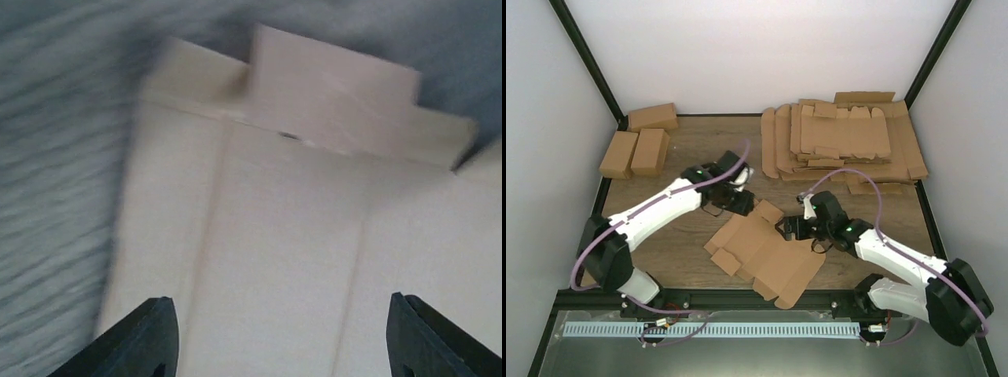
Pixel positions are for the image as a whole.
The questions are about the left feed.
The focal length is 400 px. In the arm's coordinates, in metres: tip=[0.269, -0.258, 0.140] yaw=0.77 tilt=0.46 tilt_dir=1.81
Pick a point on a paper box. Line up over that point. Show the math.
Paper box: at (286, 221)
Spot straight below the gripper: (225, 226)
Error right in the picture ~ 0.035 m
Error up in the picture ~ 0.001 m
Picture right, in the arm's axes = (cos(yaw), sin(yaw)) = (cos(0.77), sin(0.77)) = (0.718, 0.696)
Picture up, in the arm's axes = (-sin(yaw), cos(yaw)) = (-0.696, 0.718)
Move = error right * picture right + error up * picture up = 0.035 * (0.718, 0.696) + 0.001 * (-0.696, 0.718) = (0.024, 0.025) m
New position = tip + move = (0.269, -0.258) + (0.024, 0.025) = (0.293, -0.233) m
Length of the move = sqrt(0.024**2 + 0.025**2) = 0.035 m
Already lined up (within 0.02 m)? 0.035 >= 0.02, so no
